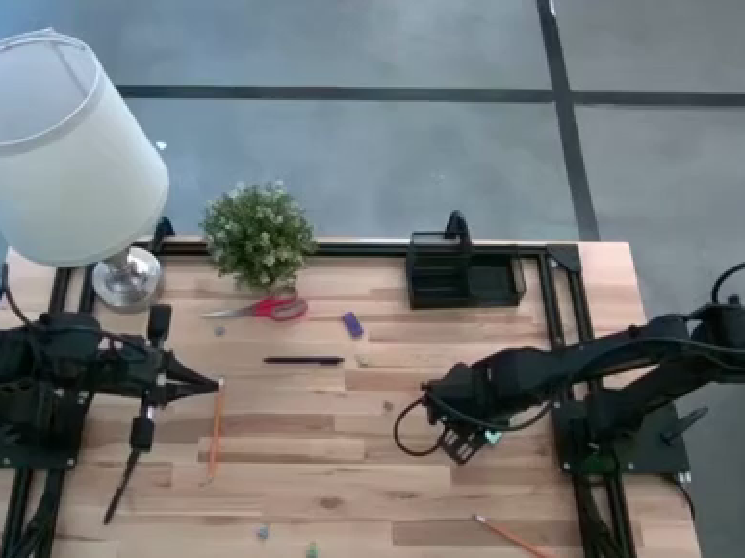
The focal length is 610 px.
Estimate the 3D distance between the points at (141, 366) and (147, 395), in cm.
7.9
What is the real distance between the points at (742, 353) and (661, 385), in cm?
13.5
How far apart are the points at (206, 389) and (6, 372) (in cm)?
23.9
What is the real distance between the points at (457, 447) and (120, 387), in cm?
49.6
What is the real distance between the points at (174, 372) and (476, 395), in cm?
40.0
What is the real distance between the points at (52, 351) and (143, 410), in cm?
14.8
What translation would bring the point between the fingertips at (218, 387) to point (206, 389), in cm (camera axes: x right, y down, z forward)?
-1.3, 0.2, -1.3
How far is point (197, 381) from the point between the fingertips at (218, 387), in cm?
3.0
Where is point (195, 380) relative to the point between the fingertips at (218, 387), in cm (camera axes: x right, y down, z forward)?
-2.8, -1.1, -1.7
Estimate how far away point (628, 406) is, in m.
0.858
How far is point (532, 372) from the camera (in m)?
0.757
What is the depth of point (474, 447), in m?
0.921
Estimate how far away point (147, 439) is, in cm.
74.8
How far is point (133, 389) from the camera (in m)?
0.748
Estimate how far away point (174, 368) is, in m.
0.785
